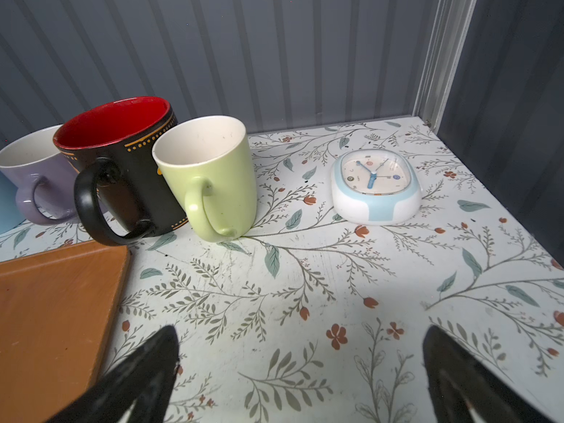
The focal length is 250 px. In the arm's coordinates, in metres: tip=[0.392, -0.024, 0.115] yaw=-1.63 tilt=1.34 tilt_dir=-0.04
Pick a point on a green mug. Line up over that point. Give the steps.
Green mug: pixel (210, 168)
Where the gripper would land: (308, 410)
Offset right in the picture ≈ -0.070 m
Offset up in the picture ≈ 0.124 m
Picture right, in the arm's axes = (cos(yaw), sin(yaw)) = (cos(-1.63), sin(-1.63)) = (-0.059, -0.998)
Picture up, in the arm's axes = (-sin(yaw), cos(yaw)) = (0.998, -0.059)
Move = offset right × picture right + offset up × picture up = -0.070 × (-0.059, -0.998) + 0.124 × (0.998, -0.059) = (0.128, 0.063) m
New position = tip + move = (0.392, -0.024) + (0.128, 0.063) = (0.520, 0.039) m
Distance to move = √(0.128² + 0.063²) = 0.143 m
Lined up already (within 0.02 m)? 0.143 ≥ 0.02, so no
